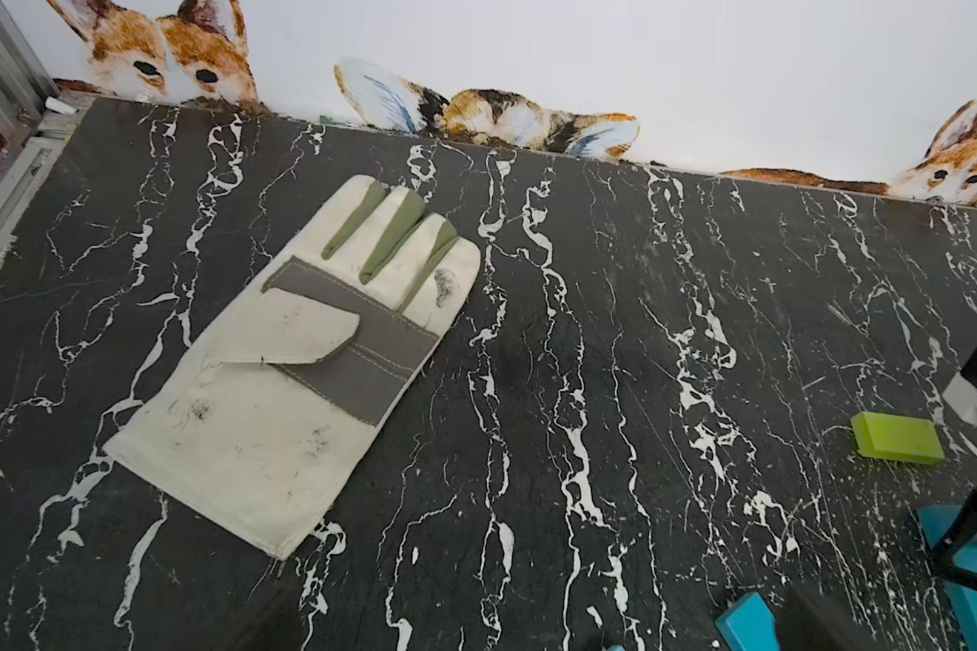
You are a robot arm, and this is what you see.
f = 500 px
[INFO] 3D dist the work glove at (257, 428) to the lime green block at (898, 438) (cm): 45.0
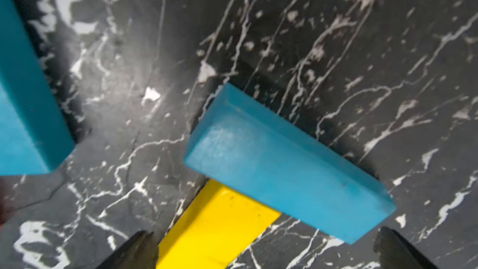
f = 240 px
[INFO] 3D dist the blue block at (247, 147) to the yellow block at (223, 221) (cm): 3.9
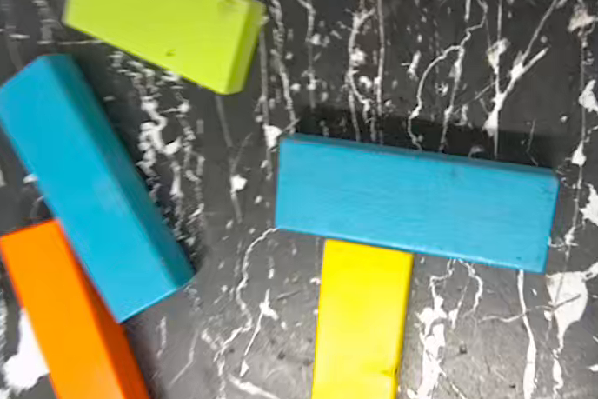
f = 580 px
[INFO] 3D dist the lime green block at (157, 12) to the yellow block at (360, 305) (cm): 11.3
